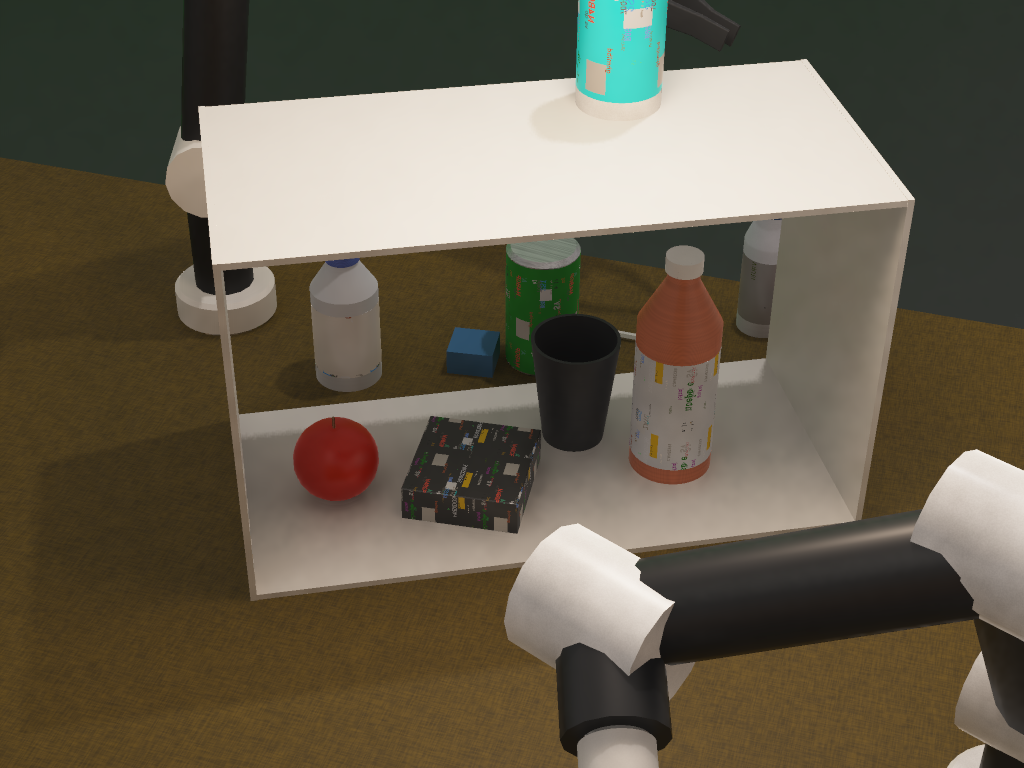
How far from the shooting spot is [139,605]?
128.1 cm

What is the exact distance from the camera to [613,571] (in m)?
0.899

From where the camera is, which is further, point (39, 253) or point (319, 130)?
point (39, 253)

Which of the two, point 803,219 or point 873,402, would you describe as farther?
point 803,219

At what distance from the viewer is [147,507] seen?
1.374 m

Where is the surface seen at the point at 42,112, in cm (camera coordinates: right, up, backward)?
(-93.4, 54.0, -334.6)

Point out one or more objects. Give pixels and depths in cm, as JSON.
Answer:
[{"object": "cup", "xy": [574, 384], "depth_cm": 137.8}]

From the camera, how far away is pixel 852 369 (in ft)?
4.358

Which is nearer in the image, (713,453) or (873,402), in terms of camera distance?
(873,402)

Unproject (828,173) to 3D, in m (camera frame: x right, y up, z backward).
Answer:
(0.229, 0.152, -1.216)

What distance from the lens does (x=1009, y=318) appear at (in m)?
2.768

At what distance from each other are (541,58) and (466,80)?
0.625ft

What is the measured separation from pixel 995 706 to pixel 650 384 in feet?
1.381

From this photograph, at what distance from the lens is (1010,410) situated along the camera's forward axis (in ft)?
4.889

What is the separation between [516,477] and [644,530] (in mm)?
111

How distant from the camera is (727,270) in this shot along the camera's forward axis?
288.3cm

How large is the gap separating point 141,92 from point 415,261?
191.4 cm

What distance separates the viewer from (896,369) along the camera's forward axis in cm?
154.0
